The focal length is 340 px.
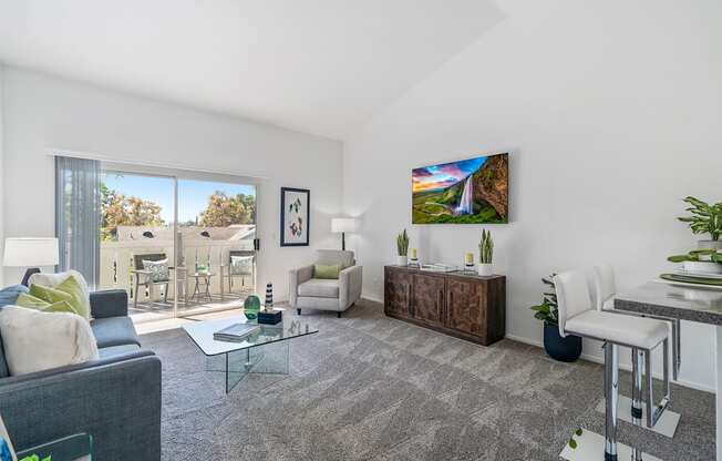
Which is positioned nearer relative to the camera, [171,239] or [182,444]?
[182,444]

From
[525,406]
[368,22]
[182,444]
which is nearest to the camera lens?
[182,444]

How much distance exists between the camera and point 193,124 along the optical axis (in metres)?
4.70

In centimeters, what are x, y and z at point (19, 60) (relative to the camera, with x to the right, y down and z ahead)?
(-352, -175, 347)

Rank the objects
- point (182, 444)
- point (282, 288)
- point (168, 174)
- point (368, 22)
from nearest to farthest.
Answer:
1. point (182, 444)
2. point (368, 22)
3. point (168, 174)
4. point (282, 288)

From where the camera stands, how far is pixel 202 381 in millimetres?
2744

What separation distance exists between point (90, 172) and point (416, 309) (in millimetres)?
4267

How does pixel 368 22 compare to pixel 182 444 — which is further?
pixel 368 22

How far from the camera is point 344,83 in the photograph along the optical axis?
4.58 meters

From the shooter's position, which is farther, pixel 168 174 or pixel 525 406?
pixel 168 174

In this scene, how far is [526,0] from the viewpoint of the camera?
3.41 meters

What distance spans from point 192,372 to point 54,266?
232cm

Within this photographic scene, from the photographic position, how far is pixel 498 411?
2.32 meters

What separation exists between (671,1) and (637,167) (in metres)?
1.36

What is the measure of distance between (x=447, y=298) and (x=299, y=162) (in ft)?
11.2

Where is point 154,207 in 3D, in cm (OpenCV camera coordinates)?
(-275, -30, 448)

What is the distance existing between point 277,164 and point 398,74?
92.8 inches

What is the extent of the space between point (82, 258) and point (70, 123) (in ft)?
5.10

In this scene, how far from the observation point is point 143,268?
14.6 feet

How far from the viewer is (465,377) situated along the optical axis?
112 inches

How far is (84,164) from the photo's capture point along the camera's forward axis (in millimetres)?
3949

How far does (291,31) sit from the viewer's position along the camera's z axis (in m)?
3.47

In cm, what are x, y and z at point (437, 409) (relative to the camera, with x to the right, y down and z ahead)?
(54, 125, 235)
